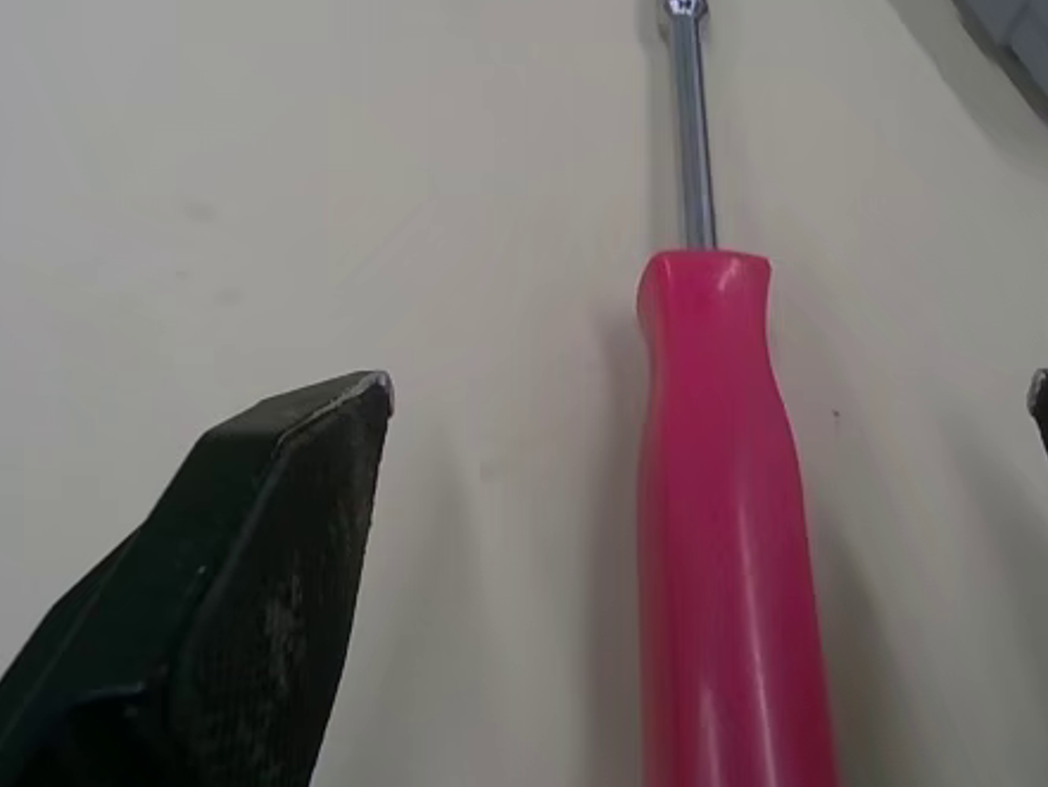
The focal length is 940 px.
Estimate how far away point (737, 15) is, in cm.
17.1
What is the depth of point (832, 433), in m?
0.135
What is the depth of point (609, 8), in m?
0.169
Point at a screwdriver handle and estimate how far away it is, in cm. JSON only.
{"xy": [740, 778], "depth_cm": 9.1}
